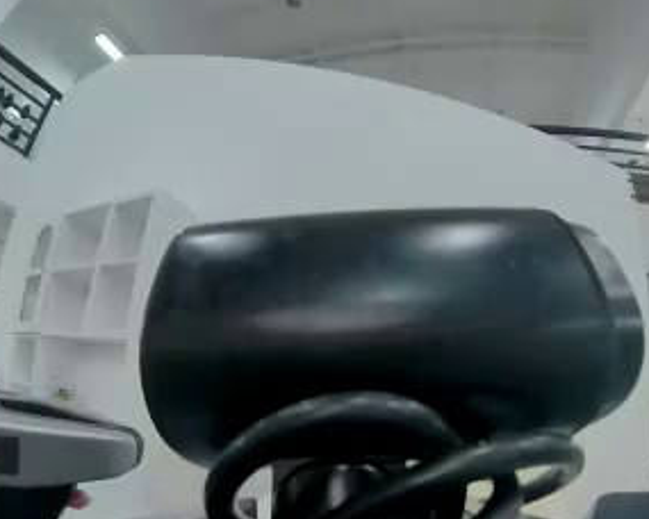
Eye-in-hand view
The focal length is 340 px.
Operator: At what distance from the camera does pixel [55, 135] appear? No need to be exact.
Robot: 2.5 m
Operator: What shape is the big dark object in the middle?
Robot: Roughly cylindrical with rounded edges
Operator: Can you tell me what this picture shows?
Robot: A large, shiny black rounded object with thick black cables in front of it fills the middle of a white room, with white shelves on the left and a grey device at the lower left.
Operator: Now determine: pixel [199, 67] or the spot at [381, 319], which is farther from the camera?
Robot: pixel [199, 67]
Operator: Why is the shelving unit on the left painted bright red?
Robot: The shelving unit on the left is actually white, not red.
